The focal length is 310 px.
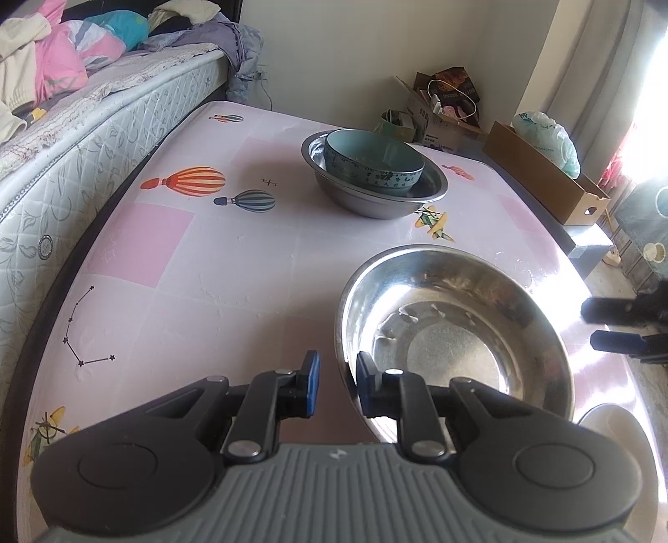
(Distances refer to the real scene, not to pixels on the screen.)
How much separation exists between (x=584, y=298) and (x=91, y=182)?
89.8 cm

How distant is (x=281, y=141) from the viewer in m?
0.419

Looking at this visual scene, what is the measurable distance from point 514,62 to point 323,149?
1.425 meters

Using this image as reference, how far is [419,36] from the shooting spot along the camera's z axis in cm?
127.0

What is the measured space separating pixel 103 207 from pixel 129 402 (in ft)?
2.037

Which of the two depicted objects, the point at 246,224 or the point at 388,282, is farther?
the point at 246,224

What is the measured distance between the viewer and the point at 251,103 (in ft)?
5.057

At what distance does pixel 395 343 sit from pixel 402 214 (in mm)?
161

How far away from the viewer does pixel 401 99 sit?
156.6 cm

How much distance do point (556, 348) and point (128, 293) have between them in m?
0.341

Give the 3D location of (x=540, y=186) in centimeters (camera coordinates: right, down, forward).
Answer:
(57.5, -27.9, 71.0)

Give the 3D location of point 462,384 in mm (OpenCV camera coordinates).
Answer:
(40, 31, 89)

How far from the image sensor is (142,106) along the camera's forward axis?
1.968ft

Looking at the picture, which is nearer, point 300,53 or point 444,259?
point 444,259

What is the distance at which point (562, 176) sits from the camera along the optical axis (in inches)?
25.03

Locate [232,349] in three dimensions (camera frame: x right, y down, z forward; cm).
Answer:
(-6.9, 4.2, 19.6)

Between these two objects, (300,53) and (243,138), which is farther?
(300,53)

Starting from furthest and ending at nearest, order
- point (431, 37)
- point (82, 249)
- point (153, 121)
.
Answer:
point (431, 37)
point (153, 121)
point (82, 249)

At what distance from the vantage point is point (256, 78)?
1.440m

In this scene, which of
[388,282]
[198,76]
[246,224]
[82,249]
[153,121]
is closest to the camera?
[388,282]

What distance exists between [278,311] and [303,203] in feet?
0.472

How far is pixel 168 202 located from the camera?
10.77 inches

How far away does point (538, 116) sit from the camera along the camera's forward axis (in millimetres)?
750
